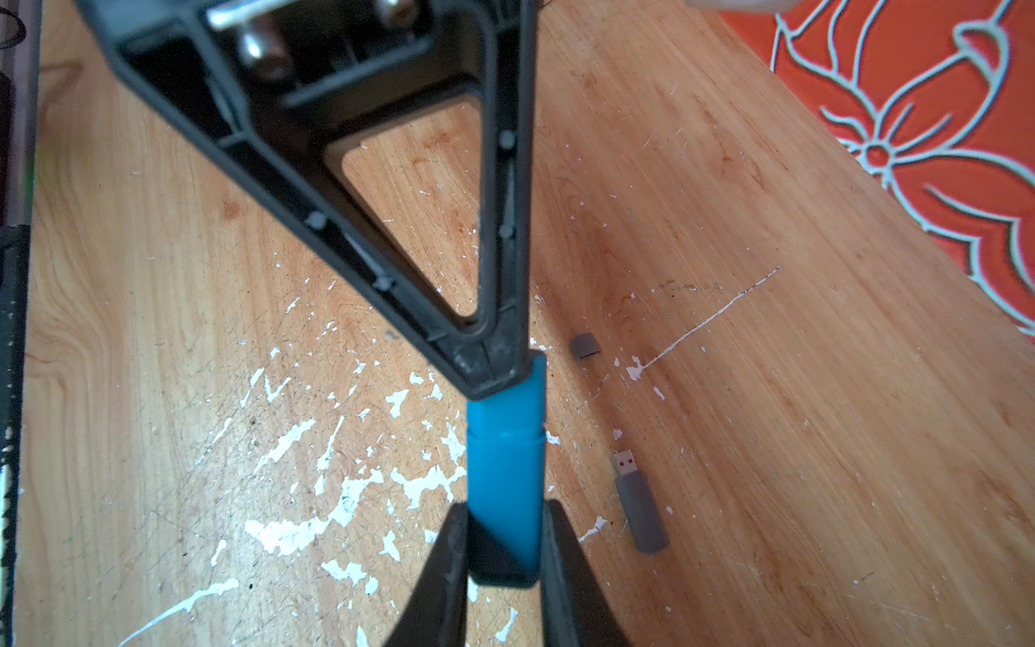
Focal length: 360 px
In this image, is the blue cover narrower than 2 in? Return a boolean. True
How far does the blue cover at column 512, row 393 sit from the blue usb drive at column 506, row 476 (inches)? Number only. 0.8
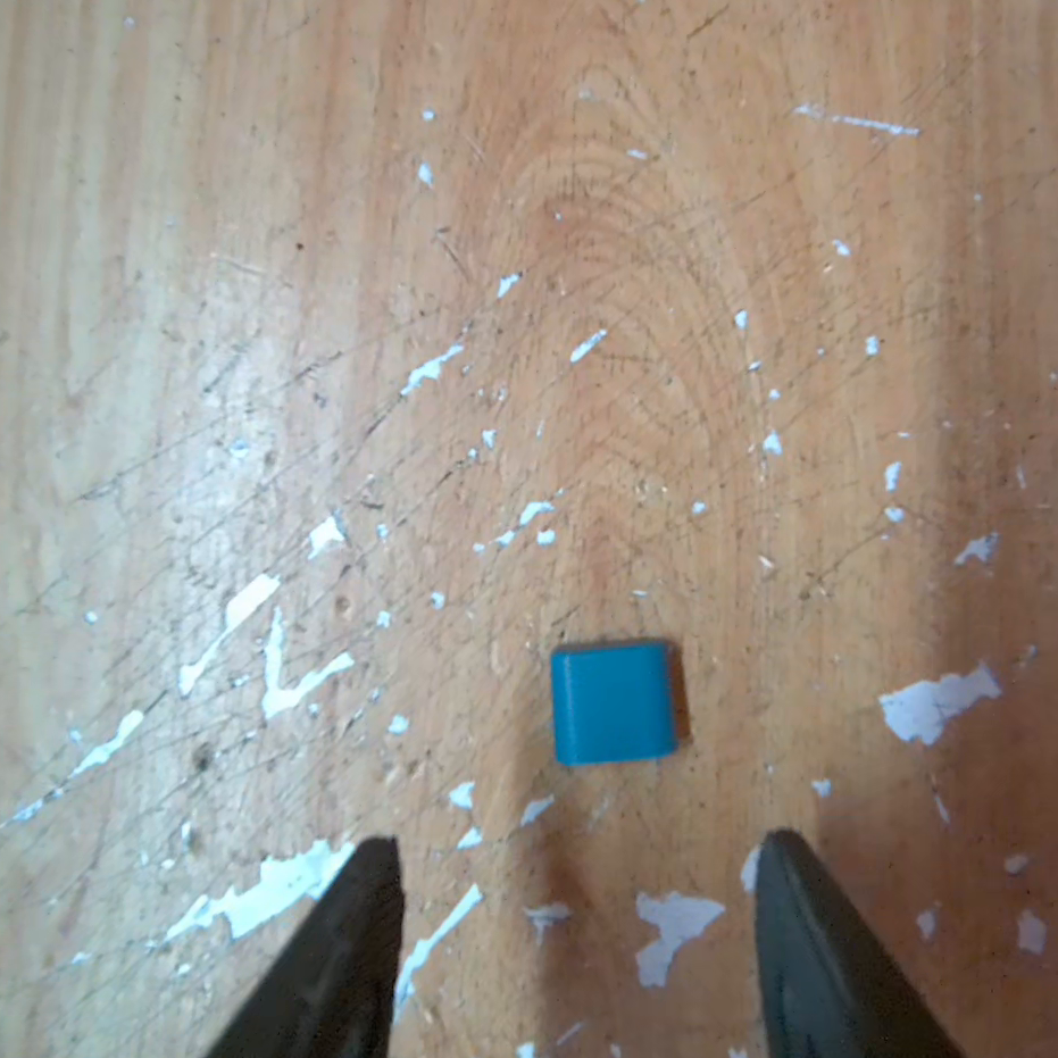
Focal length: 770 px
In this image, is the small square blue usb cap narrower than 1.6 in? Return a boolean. True
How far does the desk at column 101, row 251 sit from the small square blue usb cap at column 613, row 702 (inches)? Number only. 4.5
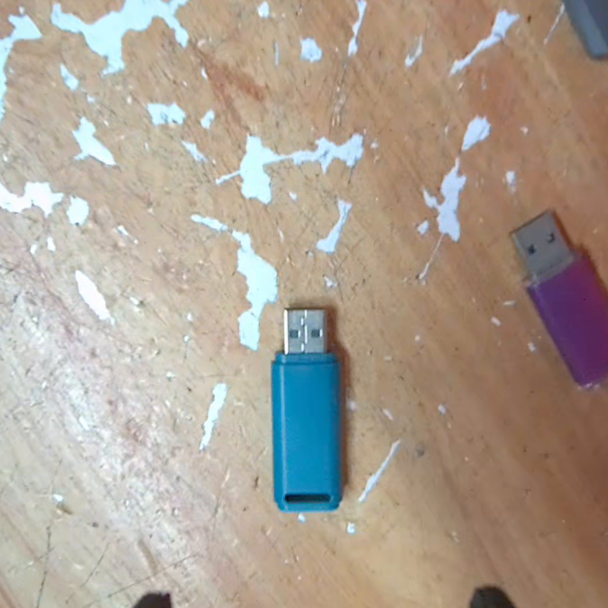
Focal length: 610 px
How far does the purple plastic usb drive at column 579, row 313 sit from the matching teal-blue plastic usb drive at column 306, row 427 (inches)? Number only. 3.3
